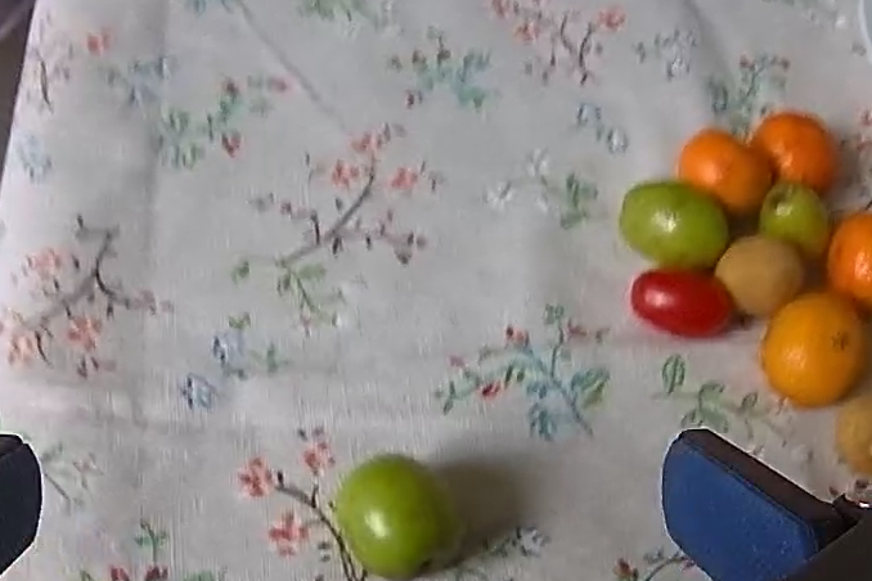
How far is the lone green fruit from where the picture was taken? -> Roughly 22.3 centimetres
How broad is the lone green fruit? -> Roughly 2.9 centimetres
